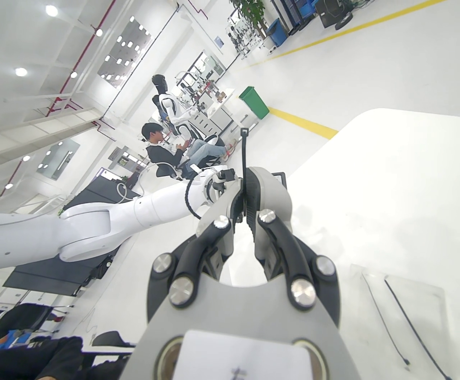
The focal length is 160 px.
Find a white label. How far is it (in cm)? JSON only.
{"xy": [208, 355], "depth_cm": 4.5}
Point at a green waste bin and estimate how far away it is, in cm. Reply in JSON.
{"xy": [249, 96], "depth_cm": 237.5}
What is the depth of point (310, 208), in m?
0.386
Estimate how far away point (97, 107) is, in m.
5.550
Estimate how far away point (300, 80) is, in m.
2.430
